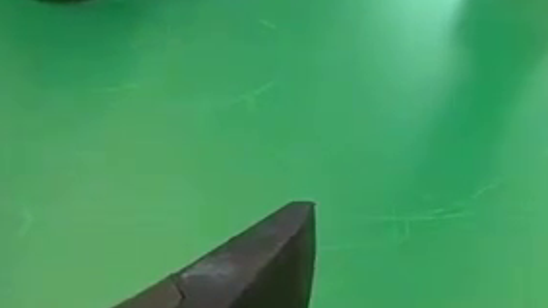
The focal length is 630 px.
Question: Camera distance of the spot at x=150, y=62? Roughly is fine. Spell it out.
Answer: thirty centimetres

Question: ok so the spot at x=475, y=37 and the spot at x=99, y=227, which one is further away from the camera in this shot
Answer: the spot at x=475, y=37

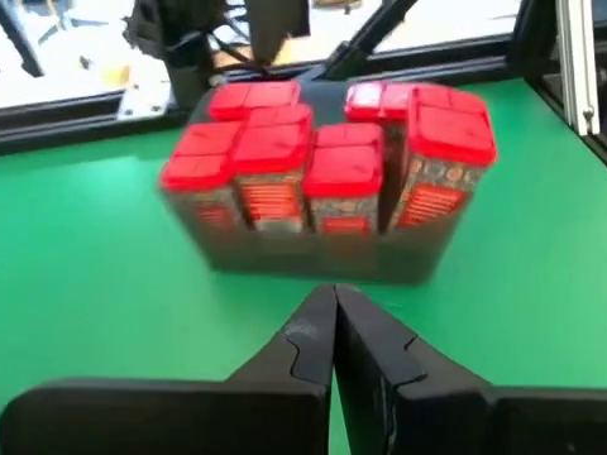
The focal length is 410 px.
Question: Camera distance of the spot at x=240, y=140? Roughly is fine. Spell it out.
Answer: twenty-five centimetres

